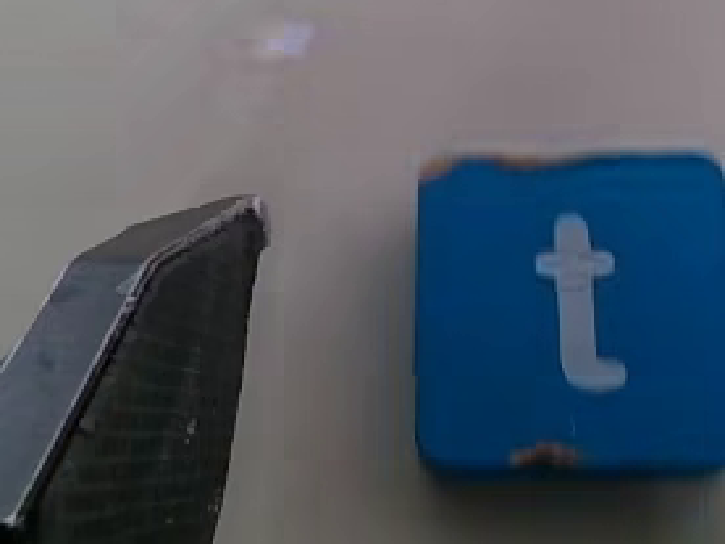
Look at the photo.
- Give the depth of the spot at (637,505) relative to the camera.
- 10.0 cm.
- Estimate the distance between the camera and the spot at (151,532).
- 7.4 cm.
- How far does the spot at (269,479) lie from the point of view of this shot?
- 10.2 cm.
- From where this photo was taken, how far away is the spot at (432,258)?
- 10.0 cm.
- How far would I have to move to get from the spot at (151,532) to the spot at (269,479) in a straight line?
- 2.8 cm.
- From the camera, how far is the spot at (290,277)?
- 11.1 cm.
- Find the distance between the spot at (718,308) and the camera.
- 9.7 cm.
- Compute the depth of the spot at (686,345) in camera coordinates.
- 9.6 cm.
